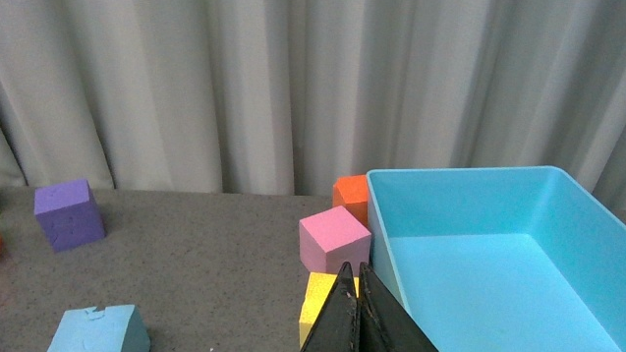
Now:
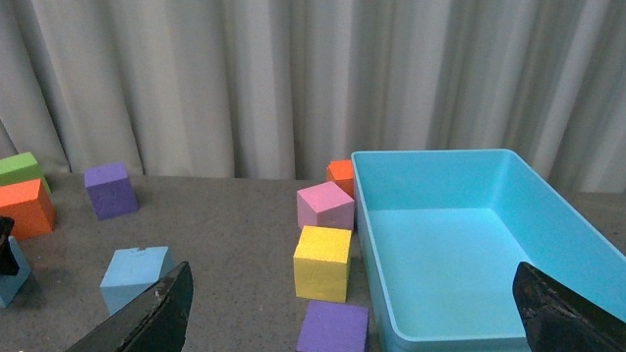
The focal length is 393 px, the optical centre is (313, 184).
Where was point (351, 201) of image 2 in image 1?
[367, 234]
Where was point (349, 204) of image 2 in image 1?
[365, 238]
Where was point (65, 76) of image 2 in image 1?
[7, 72]
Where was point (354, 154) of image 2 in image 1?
[370, 173]
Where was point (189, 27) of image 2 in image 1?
[162, 12]
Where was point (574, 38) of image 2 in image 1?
out of view
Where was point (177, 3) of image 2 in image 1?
out of view
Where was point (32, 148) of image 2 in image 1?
out of view
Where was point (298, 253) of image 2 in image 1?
[305, 314]
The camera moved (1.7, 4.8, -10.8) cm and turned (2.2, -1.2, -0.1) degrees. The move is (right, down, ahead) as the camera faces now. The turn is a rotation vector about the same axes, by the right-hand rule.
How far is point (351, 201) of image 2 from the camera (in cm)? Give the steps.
Match in image 1: (367, 234)
Lens distortion: small
Corrected for the turn = (367, 234) rotated by (-2.2, 1.2, 0.1) degrees = (376, 250)
Parallax in y = 250 − 201 = 49 px
Pixels from centre = 250 − 184 = 66 px
Depth = (focal length × move down − pixels from centre × move ahead) ÷ parallax = (393 × 4.8 − 66 × (-10.8)) ÷ 49 = (1886.4 − (-712.8)) ÷ 49 = 2599.2 ÷ 49 = 53.0 cm
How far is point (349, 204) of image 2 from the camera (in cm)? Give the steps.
Match in image 1: (365, 238)
Lens distortion: small
Corrected for the turn = (365, 238) rotated by (-2.2, 1.2, 0.1) degrees = (374, 254)
Parallax in y = 254 − 204 = 50 px
Pixels from centre = 254 − 184 = 70 px
Depth = (focal length × move down − pixels from centre × move ahead) ÷ parallax = (393 × 4.8 − 70 × (-10.8)) ÷ 50 = (1886.4 − (-756)) ÷ 50 = 2642.4 ÷ 50 = 52.8 cm
